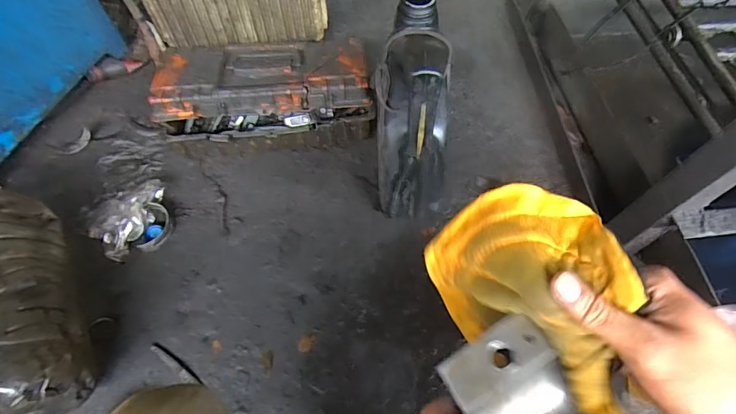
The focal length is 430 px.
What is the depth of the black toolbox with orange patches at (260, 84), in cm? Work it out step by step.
Opposite edges: (146, 98), (370, 84)
Real span: about 43.1 cm
Span in pixels = sqrt((370 - 146)^2 + (98 - 84)^2) = 224 px
Depth = focal length * real span / span in pixels = 430 * 43.1 / 224 = 82.7 cm
